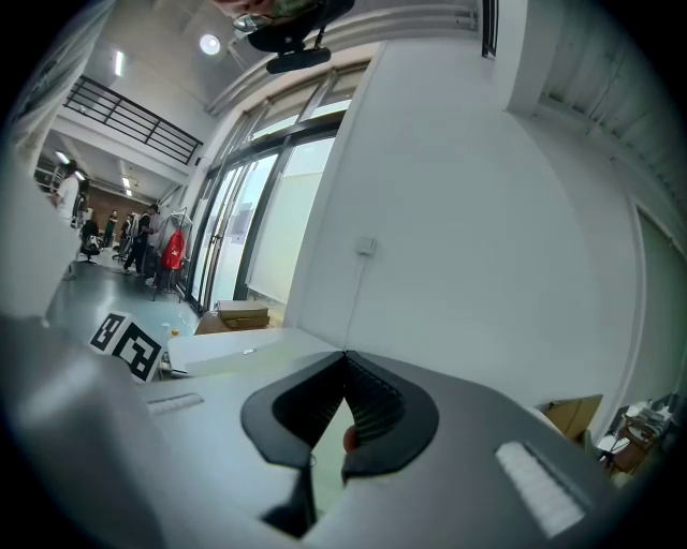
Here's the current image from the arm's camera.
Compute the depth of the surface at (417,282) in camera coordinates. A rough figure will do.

Estimated at 0.67 m.

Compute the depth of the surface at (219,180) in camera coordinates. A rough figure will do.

Estimated at 2.29 m.

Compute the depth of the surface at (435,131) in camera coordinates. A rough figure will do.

Estimated at 0.69 m.

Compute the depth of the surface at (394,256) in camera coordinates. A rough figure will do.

Estimated at 0.72 m.

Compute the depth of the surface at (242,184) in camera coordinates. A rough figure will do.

Estimated at 1.95 m.

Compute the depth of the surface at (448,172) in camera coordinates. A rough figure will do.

Estimated at 0.66 m.

